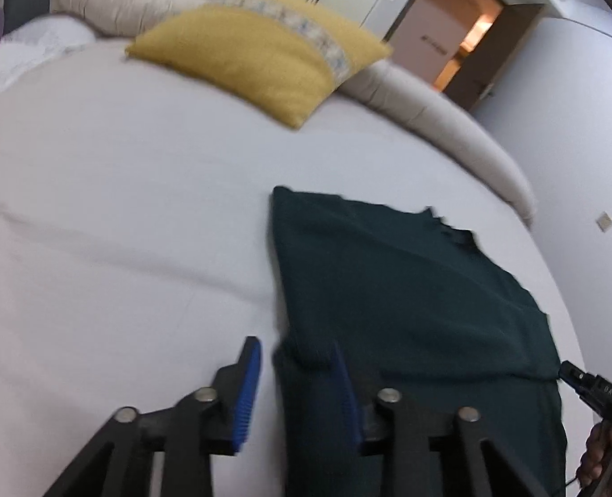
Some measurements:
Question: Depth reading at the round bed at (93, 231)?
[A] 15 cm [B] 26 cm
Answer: [A]

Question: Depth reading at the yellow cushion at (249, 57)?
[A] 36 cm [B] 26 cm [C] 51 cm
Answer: [A]

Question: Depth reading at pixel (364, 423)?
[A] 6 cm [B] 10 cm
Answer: [A]

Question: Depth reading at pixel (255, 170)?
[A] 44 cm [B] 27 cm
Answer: [B]

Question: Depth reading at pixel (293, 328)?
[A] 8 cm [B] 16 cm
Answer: [B]

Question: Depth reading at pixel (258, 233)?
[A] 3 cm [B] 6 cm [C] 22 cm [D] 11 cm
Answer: [C]

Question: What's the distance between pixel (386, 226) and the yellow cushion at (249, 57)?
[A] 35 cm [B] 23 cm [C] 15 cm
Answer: [A]

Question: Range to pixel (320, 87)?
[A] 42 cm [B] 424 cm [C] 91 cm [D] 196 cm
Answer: [A]

